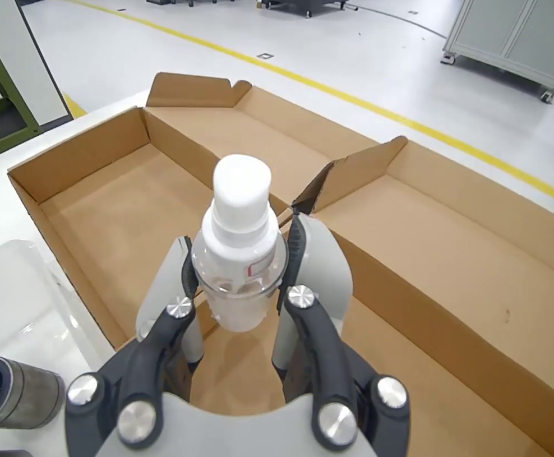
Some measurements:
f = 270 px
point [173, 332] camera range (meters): 0.077
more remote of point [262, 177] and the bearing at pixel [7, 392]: bearing at pixel [7, 392]
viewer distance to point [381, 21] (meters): 2.610
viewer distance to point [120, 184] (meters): 0.387
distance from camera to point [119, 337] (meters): 0.227
